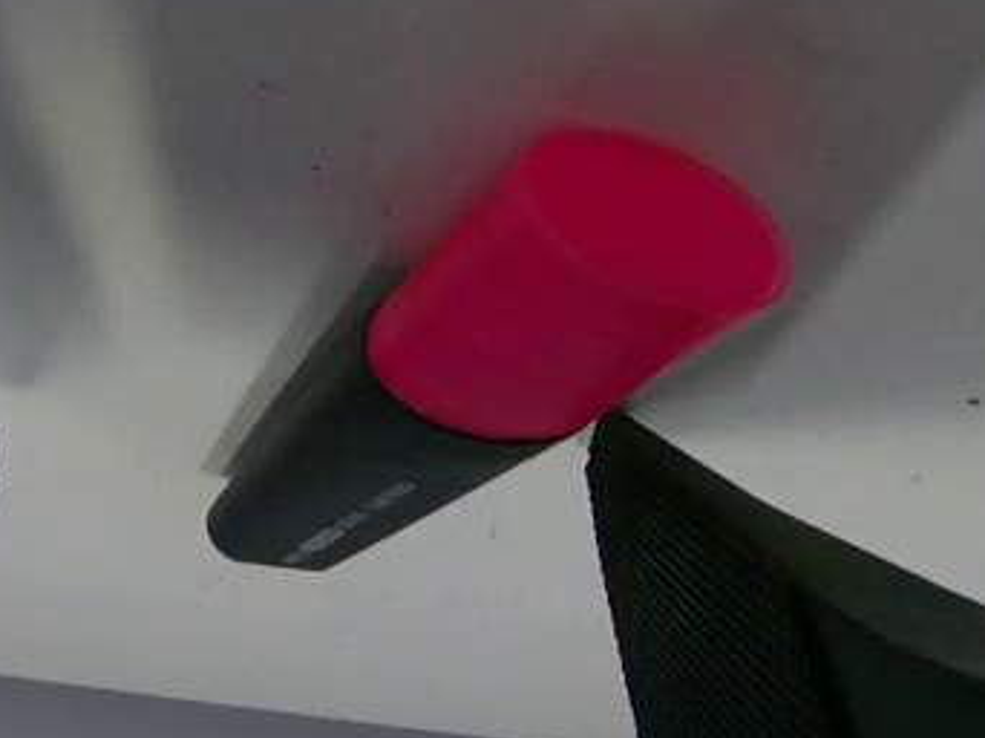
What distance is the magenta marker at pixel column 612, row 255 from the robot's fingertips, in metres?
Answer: ~0.069 m
